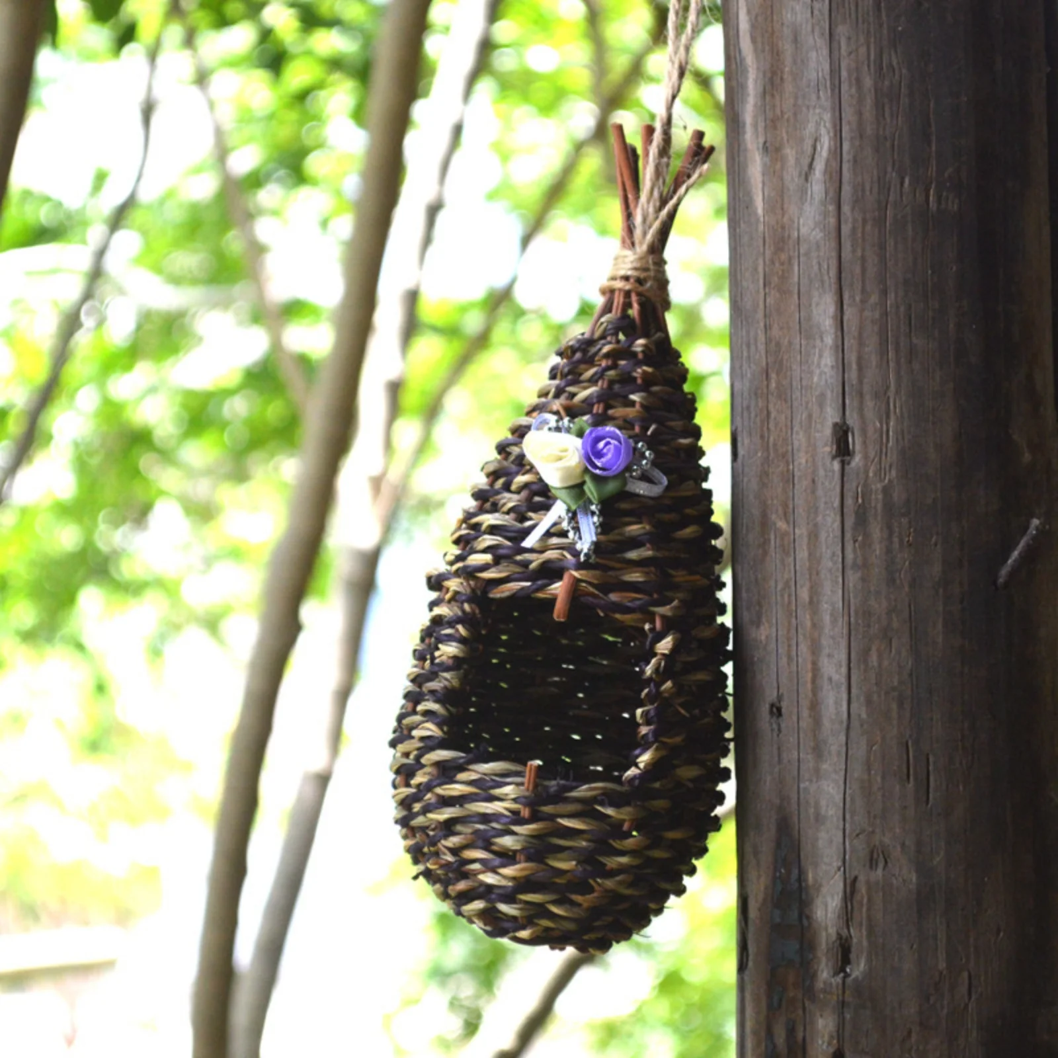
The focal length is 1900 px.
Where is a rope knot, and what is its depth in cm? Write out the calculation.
Location: (639, 275)
Edge pixels: (611, 264), (668, 288)
Size in the image = sqrt((668 - 611)^2 + (288 - 264)^2) = 62 px
True size ≈ 1.9 cm
Distance = focal length * true size / size in the image = 1900 * 1.9 / 62 = 58.2 cm
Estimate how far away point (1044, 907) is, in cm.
53.8
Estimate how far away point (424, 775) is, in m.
0.584
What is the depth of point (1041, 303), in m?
0.553
